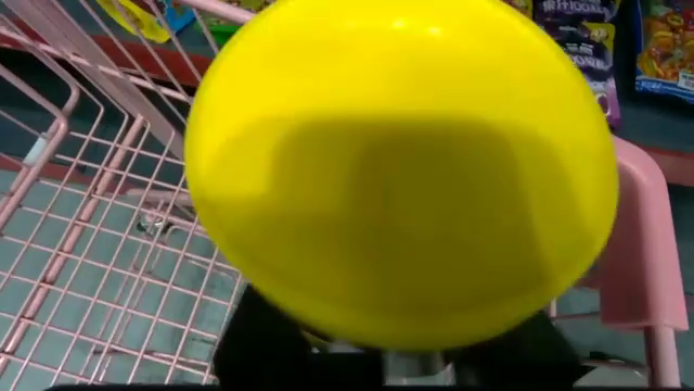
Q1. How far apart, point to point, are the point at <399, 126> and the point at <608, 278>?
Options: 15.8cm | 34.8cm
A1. 15.8cm

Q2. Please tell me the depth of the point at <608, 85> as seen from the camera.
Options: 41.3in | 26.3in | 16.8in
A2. 16.8in

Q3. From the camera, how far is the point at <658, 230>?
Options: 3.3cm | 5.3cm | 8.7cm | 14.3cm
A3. 14.3cm

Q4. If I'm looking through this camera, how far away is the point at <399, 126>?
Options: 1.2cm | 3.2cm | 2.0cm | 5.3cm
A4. 5.3cm

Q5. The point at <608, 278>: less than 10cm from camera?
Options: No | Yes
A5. No

